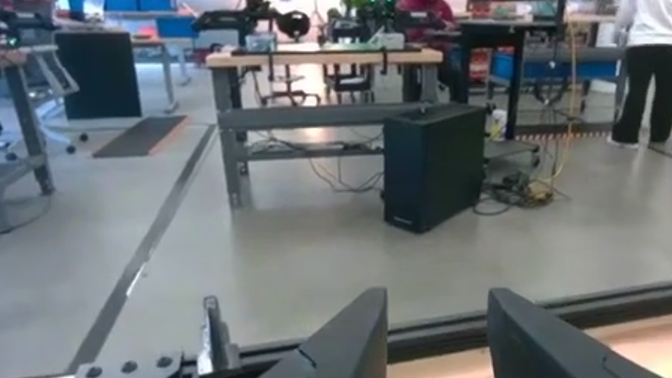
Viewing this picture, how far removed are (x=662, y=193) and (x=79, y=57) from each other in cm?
481.8

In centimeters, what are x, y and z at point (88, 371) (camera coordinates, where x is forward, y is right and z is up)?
(32.6, -15.9, -11.8)

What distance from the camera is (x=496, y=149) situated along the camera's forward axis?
3.374m

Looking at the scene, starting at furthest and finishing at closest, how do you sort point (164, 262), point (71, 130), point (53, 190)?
point (71, 130) > point (53, 190) > point (164, 262)

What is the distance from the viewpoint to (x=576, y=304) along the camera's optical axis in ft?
1.195

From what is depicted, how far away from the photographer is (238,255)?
7.885 ft

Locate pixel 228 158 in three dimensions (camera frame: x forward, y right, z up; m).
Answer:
(2.904, -0.605, 0.167)

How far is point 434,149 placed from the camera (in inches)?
92.19

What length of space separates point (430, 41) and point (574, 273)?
1.628 meters

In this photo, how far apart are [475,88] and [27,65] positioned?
132.39 inches

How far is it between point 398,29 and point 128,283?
77.97 inches

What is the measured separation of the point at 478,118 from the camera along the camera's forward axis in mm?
2562

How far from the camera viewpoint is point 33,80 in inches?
158.38

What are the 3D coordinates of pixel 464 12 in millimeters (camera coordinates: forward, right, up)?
(3418, 908, 1234)

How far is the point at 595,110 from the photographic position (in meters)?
4.479

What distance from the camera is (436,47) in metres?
2.959

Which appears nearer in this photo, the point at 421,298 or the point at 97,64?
the point at 421,298

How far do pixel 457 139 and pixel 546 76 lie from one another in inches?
63.88

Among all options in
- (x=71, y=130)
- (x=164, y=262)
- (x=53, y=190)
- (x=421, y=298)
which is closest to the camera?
(x=421, y=298)

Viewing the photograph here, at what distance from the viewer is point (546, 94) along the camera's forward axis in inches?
149.63

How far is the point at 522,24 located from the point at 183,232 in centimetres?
246.8

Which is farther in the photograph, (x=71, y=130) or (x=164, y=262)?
(x=71, y=130)

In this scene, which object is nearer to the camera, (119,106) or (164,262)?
(164,262)
